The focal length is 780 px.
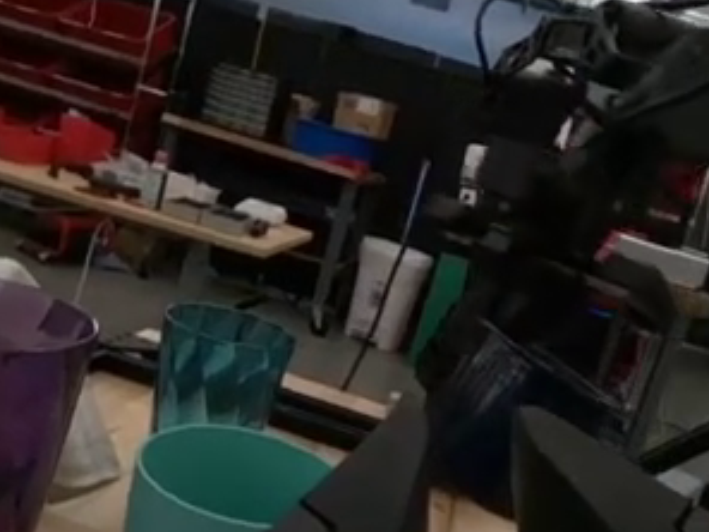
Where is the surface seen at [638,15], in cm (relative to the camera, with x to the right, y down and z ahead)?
(19.5, -17.1, 52.9)

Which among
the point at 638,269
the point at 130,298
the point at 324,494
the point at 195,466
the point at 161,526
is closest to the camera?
the point at 324,494

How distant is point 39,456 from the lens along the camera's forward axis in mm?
282

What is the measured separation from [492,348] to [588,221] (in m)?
0.100

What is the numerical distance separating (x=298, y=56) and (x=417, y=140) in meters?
0.719

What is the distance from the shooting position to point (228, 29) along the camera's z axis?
3917mm

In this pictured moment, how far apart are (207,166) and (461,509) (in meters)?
3.269

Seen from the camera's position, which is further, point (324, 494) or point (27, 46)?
point (27, 46)

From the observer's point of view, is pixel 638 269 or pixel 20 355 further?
pixel 638 269

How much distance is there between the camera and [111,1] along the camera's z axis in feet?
12.746

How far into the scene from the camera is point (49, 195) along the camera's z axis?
221.4 centimetres

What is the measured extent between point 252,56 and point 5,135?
1662 millimetres

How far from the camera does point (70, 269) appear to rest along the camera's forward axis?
3698mm

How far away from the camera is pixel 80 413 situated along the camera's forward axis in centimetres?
48.8

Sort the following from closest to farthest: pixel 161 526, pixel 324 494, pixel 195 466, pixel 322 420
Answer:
pixel 324 494 < pixel 161 526 < pixel 195 466 < pixel 322 420

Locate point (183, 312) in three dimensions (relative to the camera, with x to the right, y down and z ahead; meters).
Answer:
(-0.118, 0.034, 0.551)

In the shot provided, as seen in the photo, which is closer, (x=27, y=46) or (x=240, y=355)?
(x=240, y=355)

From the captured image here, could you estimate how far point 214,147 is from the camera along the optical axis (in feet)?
12.459

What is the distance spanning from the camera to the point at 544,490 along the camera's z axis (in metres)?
0.085

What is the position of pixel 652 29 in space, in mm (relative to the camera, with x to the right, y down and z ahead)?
(203, -160, 522)

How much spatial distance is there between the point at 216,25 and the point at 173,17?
0.203m

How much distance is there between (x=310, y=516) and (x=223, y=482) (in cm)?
25.1

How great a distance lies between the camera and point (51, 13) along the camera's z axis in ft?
12.790
